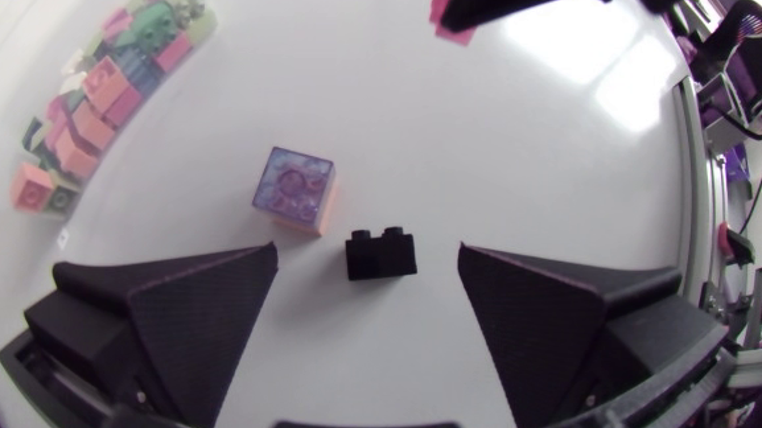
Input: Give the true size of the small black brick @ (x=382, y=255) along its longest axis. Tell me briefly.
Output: close to 0.031 m
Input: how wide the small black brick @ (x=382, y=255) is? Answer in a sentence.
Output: I'd estimate 0.019 m.
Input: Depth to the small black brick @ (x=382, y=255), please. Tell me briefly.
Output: 0.133 m from the camera.
